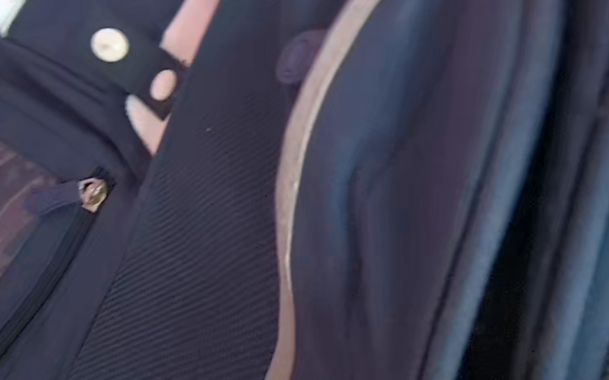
Question: distance camera the surface at 14,214
Answer: 24.9 cm

Question: what is distance of the surface at 144,98 to the camera
Answer: 24.9 cm

Question: what is distance between the surface at 296,283 and the surface at 144,98
Answer: 16.0 cm

Question: Estimate the real-world distance between the surface at 496,83 and the surface at 129,91.
Answer: 20.8 cm

